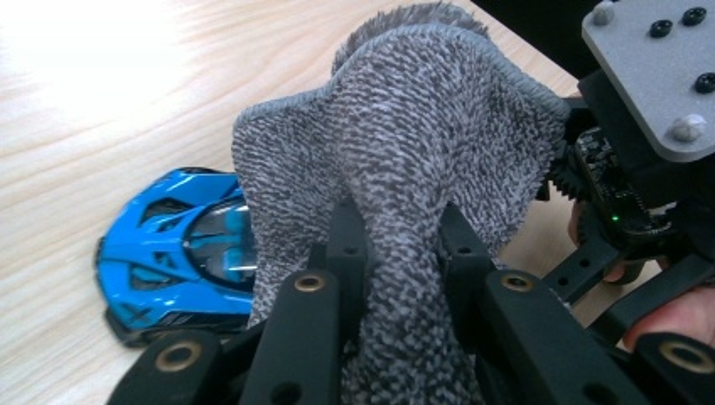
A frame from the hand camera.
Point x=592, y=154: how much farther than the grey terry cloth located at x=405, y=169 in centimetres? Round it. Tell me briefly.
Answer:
Depth difference is 6 cm.
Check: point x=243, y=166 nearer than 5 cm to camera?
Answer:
no
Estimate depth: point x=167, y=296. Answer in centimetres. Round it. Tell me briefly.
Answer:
13 cm from the camera.
